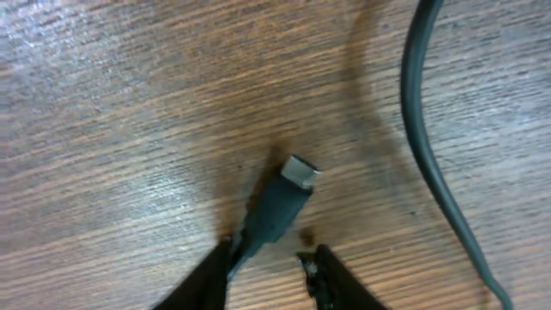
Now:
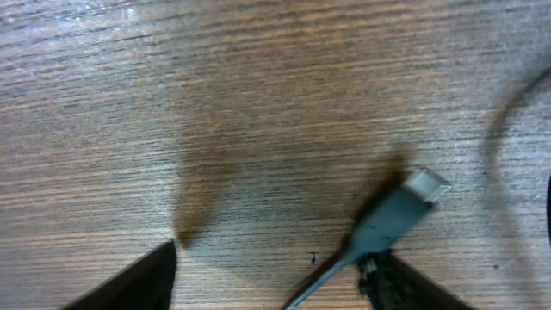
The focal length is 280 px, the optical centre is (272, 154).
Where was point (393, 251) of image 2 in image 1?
[306, 217]
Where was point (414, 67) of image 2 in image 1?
[242, 12]
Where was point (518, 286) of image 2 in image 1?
[441, 228]
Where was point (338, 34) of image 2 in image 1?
out of view
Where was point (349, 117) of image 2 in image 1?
[197, 82]
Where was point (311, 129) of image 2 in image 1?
[162, 103]
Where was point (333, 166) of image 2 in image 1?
[204, 139]
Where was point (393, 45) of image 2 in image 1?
out of view
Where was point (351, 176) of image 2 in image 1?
[228, 147]
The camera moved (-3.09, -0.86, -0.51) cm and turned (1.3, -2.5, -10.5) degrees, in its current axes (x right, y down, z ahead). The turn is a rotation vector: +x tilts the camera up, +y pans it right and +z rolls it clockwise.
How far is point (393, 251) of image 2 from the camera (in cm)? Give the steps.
Match in image 1: (306, 217)
Lens distortion: small
Corrected for the turn = (306, 217) rotated by (-1.3, 2.5, 10.5) degrees = (306, 230)
Shift in x = 306 - 393 = -87 px
Pixels from centre = 306 - 272 = 34 px
Depth = (focal length · move right - pixels from centre · move ahead) / shift = (280 · (-3.09) - 34 · (-0.51)) / (-87) = (-865.2 - (-17.34)) / (-87) = -847.86 / (-87) = 9.7 cm
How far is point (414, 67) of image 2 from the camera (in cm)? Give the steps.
Match in image 1: (242, 12)
Lens distortion: small
Corrected for the turn = (242, 12) rotated by (-1.3, 2.5, 10.5) degrees = (280, 18)
Shift in x = 280 - 414 = -134 px
Pixels from centre = 280 - 272 = 8 px
Depth = (focal length · move right - pixels from centre · move ahead) / shift = (280 · (-3.09) - 8 · (-0.51)) / (-134) = (-865.2 - (-4.08)) / (-134) = -861.12 / (-134) = 6.4 cm
